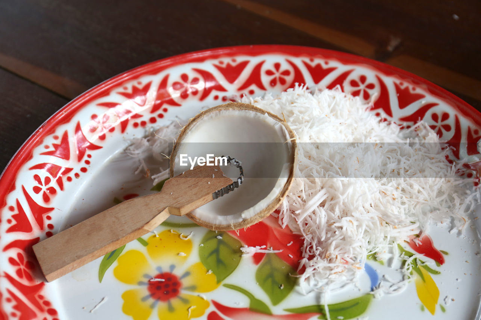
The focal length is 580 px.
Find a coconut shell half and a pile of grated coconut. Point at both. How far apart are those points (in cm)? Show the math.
Coconut shell half: at (246, 148), depth ≈ 47.9 cm
Pile of grated coconut: at (362, 183), depth ≈ 45.9 cm
Gap in the image plane ≈ 9.7 cm
Depth gap = 47.9 − 45.9 = 2.0 cm
Distance = √(gap in the image plane² + depth gap²) = √(9.7² + 2.0²) = 9.9 cm
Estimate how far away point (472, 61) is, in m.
0.633
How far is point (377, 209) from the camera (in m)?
0.459
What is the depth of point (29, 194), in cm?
45.3
